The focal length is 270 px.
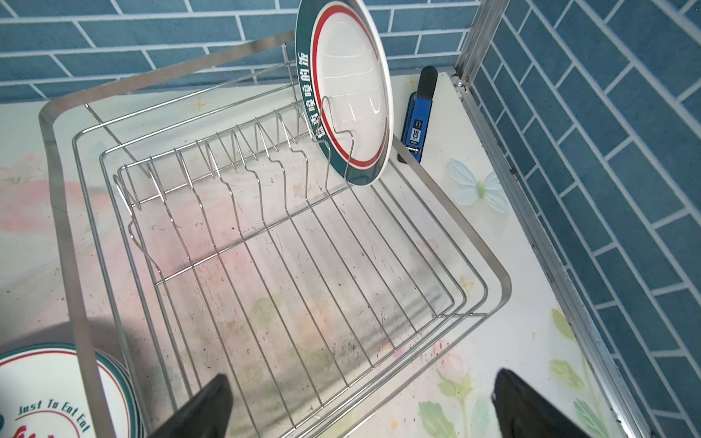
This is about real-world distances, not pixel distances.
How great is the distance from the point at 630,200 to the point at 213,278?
51.6cm

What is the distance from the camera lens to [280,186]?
39.4 cm

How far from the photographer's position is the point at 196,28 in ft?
1.43

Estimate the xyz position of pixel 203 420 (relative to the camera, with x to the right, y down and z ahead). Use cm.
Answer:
(-4.3, 5.6, 7.7)

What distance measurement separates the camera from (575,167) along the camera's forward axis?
37.6cm

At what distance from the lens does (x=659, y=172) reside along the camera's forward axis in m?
0.28

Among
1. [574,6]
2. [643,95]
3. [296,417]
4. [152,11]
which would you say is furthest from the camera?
[152,11]

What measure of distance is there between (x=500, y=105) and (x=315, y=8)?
390 mm

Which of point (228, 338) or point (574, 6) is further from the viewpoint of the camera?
point (574, 6)

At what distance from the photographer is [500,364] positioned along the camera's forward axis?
0.30 metres

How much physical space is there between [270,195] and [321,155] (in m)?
0.10

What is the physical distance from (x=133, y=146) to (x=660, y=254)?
70.2cm

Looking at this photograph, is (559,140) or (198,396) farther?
(559,140)

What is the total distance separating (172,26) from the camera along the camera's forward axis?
0.43 meters

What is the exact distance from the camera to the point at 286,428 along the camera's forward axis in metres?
0.27

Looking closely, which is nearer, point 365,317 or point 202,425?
point 202,425

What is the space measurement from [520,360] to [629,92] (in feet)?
1.04

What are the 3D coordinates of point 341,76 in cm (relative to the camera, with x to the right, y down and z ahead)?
(-1.0, -15.6, 32.2)

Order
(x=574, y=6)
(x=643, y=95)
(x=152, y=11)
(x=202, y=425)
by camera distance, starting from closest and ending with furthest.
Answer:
(x=202, y=425)
(x=643, y=95)
(x=574, y=6)
(x=152, y=11)

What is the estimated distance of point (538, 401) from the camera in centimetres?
7.1

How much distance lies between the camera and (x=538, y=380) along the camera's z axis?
295 mm

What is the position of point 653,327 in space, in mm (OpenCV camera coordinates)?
(364, 121, 299)

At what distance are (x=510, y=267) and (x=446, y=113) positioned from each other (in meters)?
0.28
